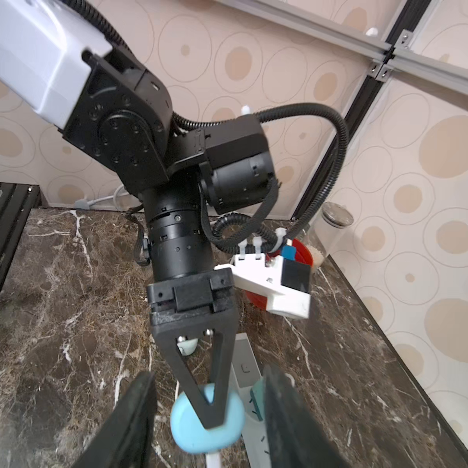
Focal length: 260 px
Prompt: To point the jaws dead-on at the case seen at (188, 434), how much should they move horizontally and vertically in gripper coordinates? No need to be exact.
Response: Left: 16 millimeters / down: 123 millimeters

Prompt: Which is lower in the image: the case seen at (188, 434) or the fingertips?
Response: The case seen at (188, 434)

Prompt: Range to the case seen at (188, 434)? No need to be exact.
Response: 194 millimeters

